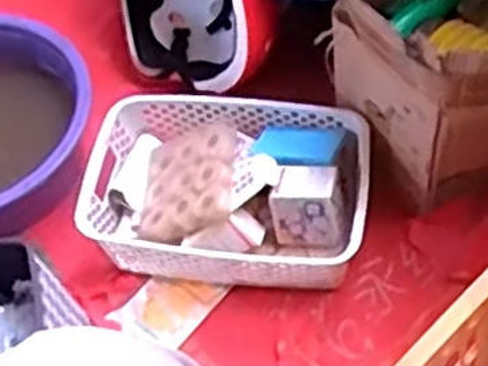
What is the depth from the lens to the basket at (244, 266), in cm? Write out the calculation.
Edges: (81, 180), (368, 205)
Actual span across the view ≈ 31.5 cm
Span in the image = √((368 − 81)² + (205 − 180)²) = 288 px
Focal length ≈ 830 px
Depth = focal length × actual span ÷ span in the image = 830 × 31.5 ÷ 288 = 90.8 cm
